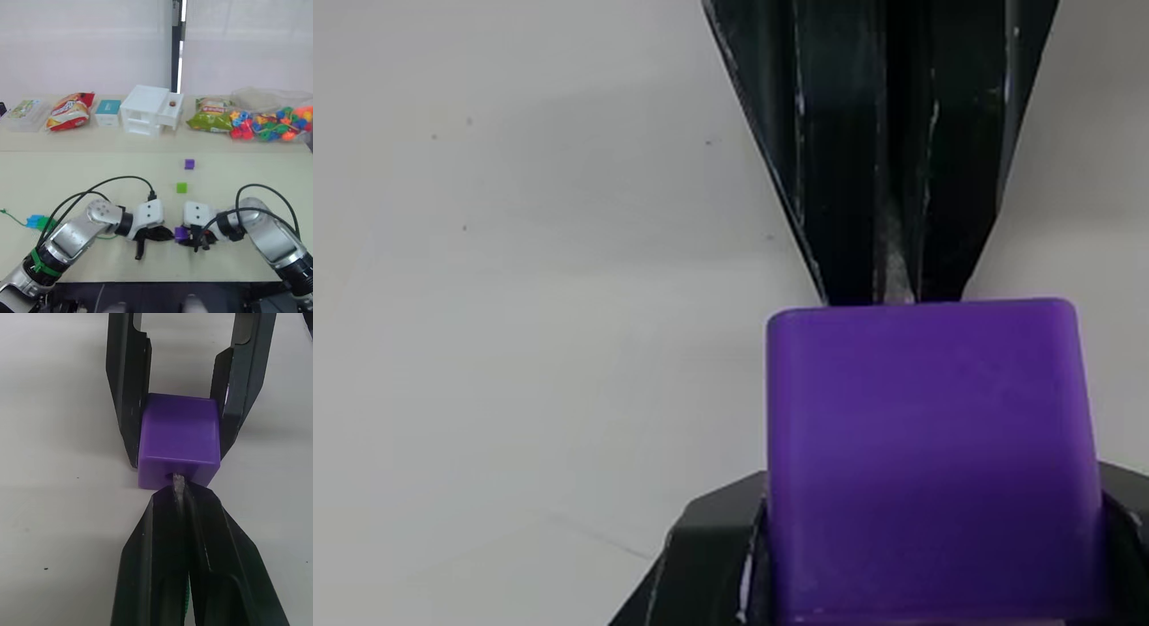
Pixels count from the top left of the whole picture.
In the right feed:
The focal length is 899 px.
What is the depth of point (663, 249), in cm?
11.0
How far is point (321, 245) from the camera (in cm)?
11.2
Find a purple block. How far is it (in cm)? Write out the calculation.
Position in the image: (935, 465)
Endpoints: (769, 471), (1096, 458)
Size in the image = √((1096 − 769)² + (471 − 458)²) = 327 px
Real size ≈ 2.8 cm
Distance from the camera = focal length × real size ÷ size in the image = 899 × 2.8 ÷ 327 = 7.7 cm
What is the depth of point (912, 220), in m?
0.088
